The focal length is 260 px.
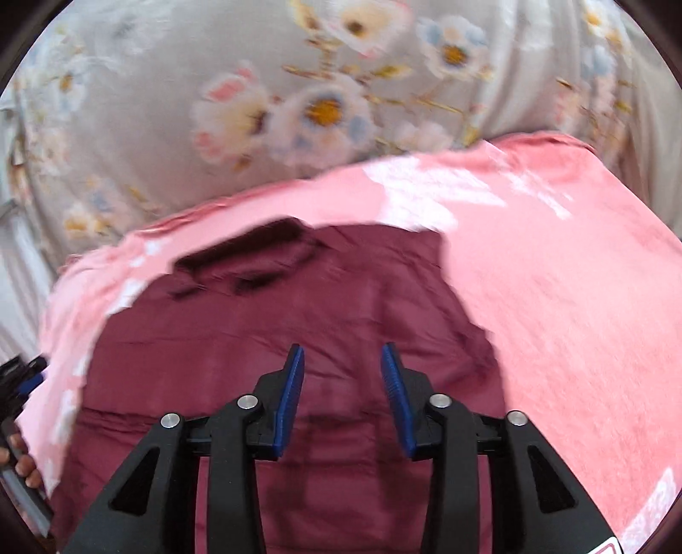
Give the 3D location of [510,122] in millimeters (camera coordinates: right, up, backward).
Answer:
(378, 369, -421)

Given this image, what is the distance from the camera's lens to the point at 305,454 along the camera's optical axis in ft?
0.46

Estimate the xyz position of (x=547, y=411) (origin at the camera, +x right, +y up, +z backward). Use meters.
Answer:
(0.142, -0.087, -0.126)

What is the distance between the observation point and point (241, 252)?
1.170 ft

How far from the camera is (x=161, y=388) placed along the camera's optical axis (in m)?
0.21

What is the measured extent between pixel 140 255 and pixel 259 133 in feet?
1.33

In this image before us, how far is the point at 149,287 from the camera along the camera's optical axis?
1.187 feet

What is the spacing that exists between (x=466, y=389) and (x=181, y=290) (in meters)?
0.34

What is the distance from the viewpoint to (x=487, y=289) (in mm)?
226

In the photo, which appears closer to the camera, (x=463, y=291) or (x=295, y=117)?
(x=463, y=291)

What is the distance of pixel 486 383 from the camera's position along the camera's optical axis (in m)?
0.14

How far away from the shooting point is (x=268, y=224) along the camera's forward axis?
0.33 meters

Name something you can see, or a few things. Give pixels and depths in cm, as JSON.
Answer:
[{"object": "maroon jacket", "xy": [299, 324], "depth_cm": 21.8}]

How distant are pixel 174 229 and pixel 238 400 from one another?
0.62 metres

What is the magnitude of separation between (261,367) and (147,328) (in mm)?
223

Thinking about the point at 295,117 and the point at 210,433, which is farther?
the point at 295,117

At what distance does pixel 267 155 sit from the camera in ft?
1.54

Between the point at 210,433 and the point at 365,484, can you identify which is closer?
the point at 210,433
